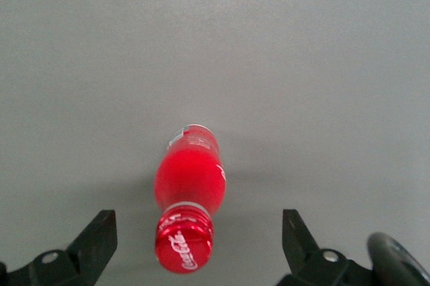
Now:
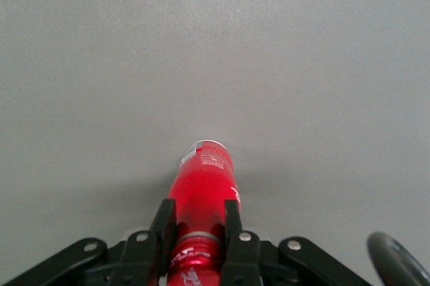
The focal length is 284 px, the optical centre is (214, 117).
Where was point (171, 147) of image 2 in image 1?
[159, 131]
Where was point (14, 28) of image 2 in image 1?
[2, 12]
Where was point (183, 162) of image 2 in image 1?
[170, 144]
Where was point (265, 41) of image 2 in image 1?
[252, 27]
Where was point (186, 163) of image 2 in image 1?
[174, 145]
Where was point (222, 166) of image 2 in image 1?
[209, 147]
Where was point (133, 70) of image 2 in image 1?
[121, 54]
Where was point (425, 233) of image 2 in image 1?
[406, 216]
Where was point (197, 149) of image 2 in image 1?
[185, 132]
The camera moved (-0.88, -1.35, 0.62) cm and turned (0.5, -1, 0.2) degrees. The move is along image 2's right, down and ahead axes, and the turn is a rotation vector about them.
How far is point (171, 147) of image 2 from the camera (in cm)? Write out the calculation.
Same point in image 1: (159, 131)
Lens distortion: small
With the camera's turn undone = (159, 131) rotated by (-0.5, 1, -0.2) degrees = (164, 134)
Shift in y = 134 - 147 = -13 px
Pixels from centre = 134 - 117 = 17 px
Depth = (focal length * move down - pixels from centre * move ahead) / shift = (284 * (-1.35) - 17 * 0.62) / (-13) = (-383.4 - 10.54) / (-13) = -393.94 / (-13) = 30.3 cm
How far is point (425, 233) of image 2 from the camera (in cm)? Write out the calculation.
Same point in image 1: (406, 216)
Lens distortion: small
With the camera's turn undone = (406, 216) rotated by (-0.5, 1, -0.2) degrees = (414, 219)
Shift in y = 219 - 233 = -14 px
Pixels from centre = 219 - 117 = 102 px
Depth = (focal length * move down - pixels from centre * move ahead) / shift = (284 * (-1.35) - 102 * 0.62) / (-14) = (-383.4 - 63.24) / (-14) = -446.64 / (-14) = 31.9 cm
